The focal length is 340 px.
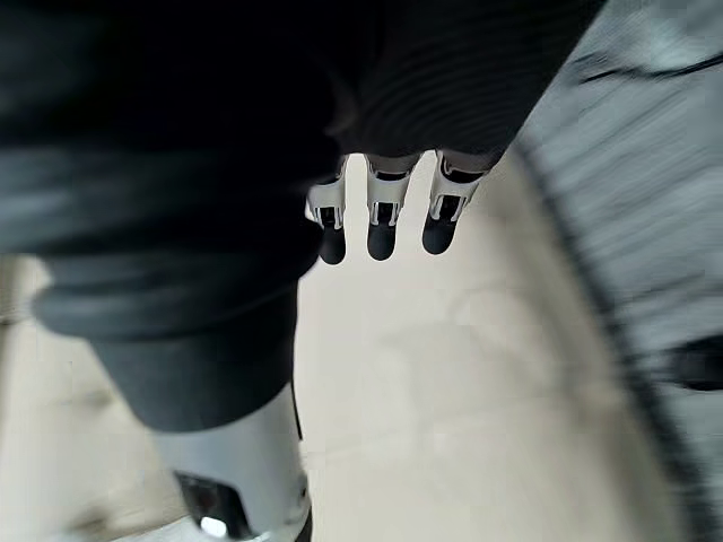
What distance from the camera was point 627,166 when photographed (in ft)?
1.598

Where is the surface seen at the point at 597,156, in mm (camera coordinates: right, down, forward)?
(369, -194, 514)

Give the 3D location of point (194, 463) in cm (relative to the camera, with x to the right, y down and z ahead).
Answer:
(-3.1, 3.6, 6.8)

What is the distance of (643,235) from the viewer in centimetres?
47.0

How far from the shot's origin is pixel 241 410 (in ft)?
0.217

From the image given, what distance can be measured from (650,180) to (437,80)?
0.570 m

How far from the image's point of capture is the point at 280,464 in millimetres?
77

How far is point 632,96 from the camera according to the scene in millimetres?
487

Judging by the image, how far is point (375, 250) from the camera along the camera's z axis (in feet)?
0.611

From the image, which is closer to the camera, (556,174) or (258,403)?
(258,403)

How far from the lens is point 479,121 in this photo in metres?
0.085

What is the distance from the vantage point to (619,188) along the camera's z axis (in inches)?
19.38

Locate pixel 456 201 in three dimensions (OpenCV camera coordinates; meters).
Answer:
(0.046, -0.037, 0.150)

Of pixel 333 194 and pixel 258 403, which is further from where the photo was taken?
pixel 333 194

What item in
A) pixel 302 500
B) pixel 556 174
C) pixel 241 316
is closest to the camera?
pixel 241 316

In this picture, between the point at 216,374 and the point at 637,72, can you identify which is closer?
the point at 216,374

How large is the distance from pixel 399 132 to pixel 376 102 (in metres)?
0.014

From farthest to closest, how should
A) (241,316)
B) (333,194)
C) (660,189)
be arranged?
(660,189)
(333,194)
(241,316)

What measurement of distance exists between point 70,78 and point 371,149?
6.0 cm

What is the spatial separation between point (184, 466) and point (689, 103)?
0.668 metres

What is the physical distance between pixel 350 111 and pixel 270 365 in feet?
0.172

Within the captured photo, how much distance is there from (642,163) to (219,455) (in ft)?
2.063

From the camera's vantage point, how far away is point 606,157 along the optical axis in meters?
0.506
